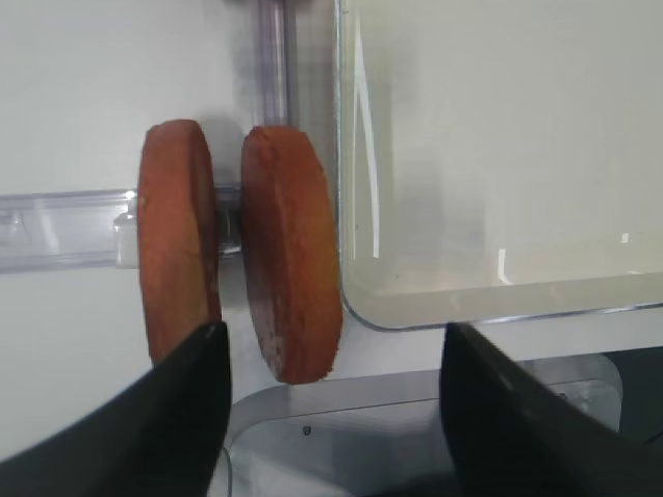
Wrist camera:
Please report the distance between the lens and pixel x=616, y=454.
69 mm
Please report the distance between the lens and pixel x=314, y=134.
238 mm
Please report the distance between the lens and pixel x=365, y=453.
294 mm
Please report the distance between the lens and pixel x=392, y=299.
263 mm
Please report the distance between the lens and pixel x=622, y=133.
264 mm
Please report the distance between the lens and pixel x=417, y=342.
275 mm
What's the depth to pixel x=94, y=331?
244 mm
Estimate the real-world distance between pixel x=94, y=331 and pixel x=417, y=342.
161 mm
